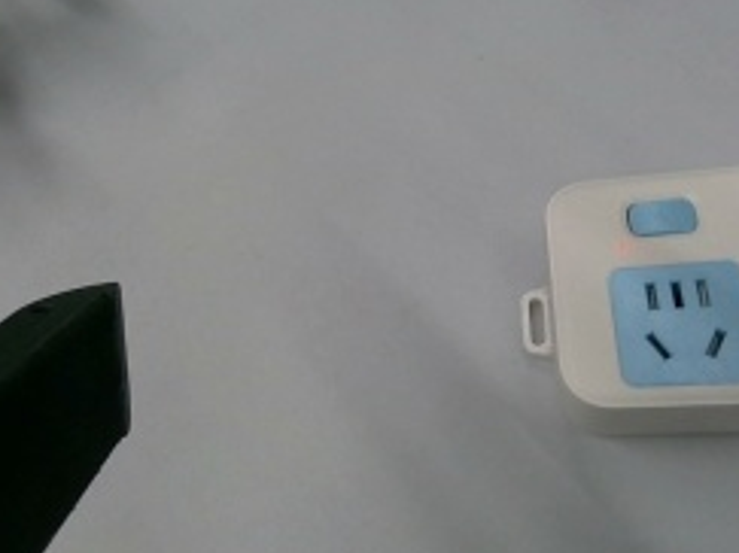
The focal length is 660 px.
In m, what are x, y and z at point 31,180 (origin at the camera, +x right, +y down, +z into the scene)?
(-0.156, -0.045, 0.305)

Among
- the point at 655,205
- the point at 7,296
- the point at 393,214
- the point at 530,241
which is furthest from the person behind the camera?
the point at 7,296

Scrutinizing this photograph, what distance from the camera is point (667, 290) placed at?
0.175 meters

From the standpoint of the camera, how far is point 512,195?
23.5 centimetres

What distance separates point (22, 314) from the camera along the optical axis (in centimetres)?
8.2

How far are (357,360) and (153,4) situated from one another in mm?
240

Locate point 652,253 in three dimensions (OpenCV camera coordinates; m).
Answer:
(0.078, -0.006, 0.181)

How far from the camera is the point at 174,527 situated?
21.0 centimetres

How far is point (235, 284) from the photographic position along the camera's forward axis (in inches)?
9.76

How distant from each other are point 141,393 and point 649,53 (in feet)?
0.746

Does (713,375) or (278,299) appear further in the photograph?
(278,299)

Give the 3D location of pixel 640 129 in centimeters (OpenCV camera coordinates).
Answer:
(9.7, -5.3, 23.4)

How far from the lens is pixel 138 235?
27.2 centimetres

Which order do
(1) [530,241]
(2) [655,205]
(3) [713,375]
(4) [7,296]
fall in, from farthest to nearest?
(4) [7,296] > (1) [530,241] > (2) [655,205] > (3) [713,375]

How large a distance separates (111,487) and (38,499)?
16.3 cm

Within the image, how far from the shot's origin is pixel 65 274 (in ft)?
0.893

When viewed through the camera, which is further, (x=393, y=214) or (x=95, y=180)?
(x=95, y=180)

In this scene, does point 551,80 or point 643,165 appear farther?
point 551,80

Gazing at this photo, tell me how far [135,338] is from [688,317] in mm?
187

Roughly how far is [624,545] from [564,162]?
5.00 inches

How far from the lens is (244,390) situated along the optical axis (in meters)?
0.226

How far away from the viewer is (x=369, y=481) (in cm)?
20.1

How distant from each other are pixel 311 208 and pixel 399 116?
52 mm
